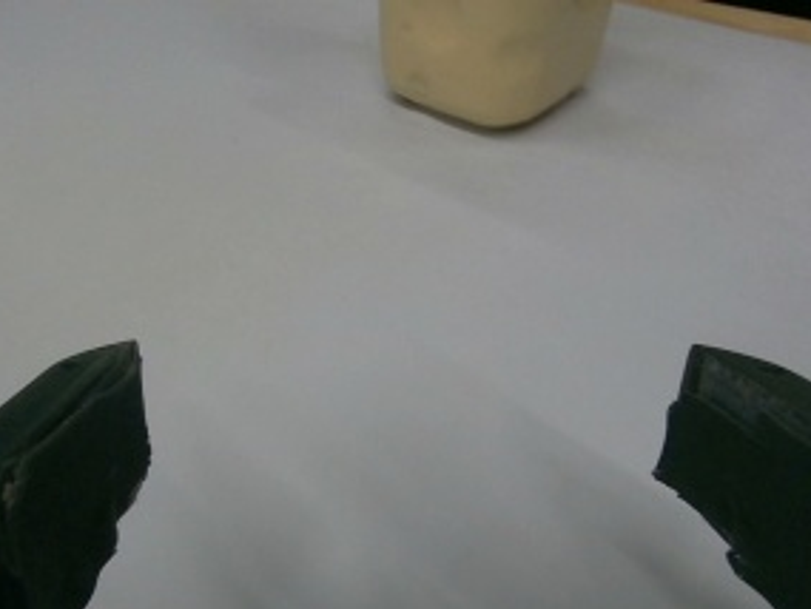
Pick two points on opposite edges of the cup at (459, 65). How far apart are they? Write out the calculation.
Real size ≈ 9.5 cm
Edge pixels: (382, 65), (593, 65)
Size in the image = 593 − 382 = 211 px
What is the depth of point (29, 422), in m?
0.07
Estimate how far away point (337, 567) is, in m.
0.14
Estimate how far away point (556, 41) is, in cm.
24.7
